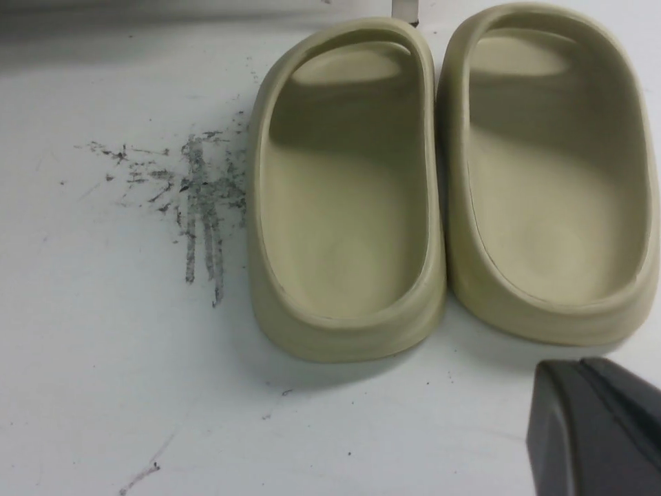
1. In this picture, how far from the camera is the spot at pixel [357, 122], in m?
Around 0.365m.
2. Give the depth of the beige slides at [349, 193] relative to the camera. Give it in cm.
Around 33.2cm.
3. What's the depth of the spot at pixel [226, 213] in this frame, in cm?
Around 34.7cm.
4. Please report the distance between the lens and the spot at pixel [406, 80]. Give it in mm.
Around 361mm.
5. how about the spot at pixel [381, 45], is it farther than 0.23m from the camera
Yes.
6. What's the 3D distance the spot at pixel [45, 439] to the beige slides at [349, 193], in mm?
Around 184mm.
